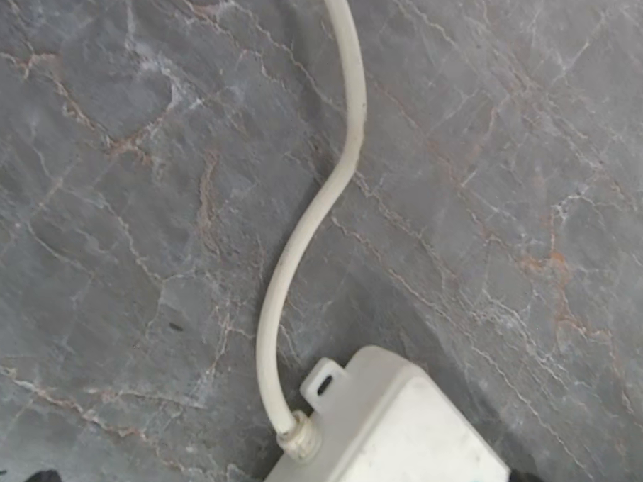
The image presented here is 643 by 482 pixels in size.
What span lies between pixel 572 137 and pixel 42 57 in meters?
0.22

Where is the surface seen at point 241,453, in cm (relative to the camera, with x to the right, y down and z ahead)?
(-2.7, 6.5, 15.7)

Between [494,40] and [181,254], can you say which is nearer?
[181,254]

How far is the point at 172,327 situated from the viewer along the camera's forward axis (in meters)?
0.14

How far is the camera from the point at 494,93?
202mm

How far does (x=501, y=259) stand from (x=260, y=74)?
0.12 metres

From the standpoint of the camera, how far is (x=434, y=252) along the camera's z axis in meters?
0.19

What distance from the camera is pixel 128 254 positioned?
138mm

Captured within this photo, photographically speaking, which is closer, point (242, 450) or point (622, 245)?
point (242, 450)

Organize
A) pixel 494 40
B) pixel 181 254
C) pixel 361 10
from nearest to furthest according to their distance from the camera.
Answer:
pixel 181 254 → pixel 361 10 → pixel 494 40

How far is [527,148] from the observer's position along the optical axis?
212mm

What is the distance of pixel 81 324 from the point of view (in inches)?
5.23

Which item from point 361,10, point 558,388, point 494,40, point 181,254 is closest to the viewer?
point 181,254

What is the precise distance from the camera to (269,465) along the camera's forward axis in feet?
0.53

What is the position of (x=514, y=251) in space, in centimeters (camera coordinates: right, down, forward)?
(8.1, 0.4, 21.1)

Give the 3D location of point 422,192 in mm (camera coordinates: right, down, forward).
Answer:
(38, -18, 187)

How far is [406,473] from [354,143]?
4.05 inches

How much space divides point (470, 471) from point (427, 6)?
157 millimetres

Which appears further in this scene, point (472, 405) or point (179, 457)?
point (472, 405)

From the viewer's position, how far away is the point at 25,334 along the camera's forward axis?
126mm

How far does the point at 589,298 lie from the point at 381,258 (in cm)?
11.8

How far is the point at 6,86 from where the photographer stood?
0.396ft

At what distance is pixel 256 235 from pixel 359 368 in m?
0.06
